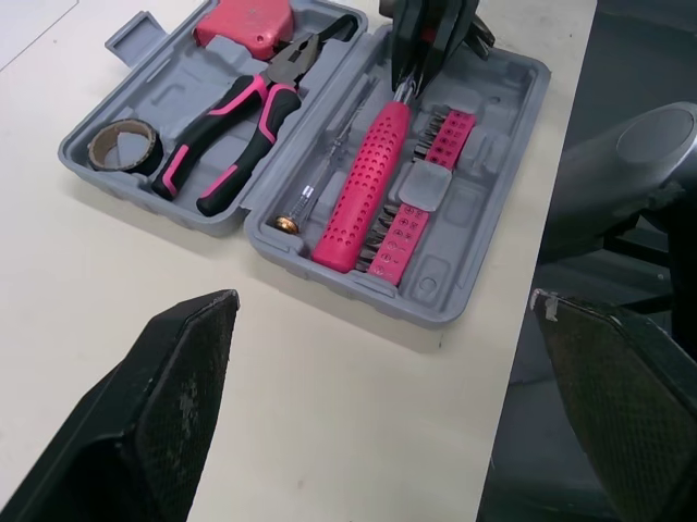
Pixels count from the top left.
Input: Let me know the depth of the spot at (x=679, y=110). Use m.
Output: 0.341 metres
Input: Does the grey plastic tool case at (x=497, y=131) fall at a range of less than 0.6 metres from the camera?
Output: yes
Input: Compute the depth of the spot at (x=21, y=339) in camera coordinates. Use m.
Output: 0.210 metres
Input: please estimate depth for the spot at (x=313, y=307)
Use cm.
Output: 21.7 centimetres
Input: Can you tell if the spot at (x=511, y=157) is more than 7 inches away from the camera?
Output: yes
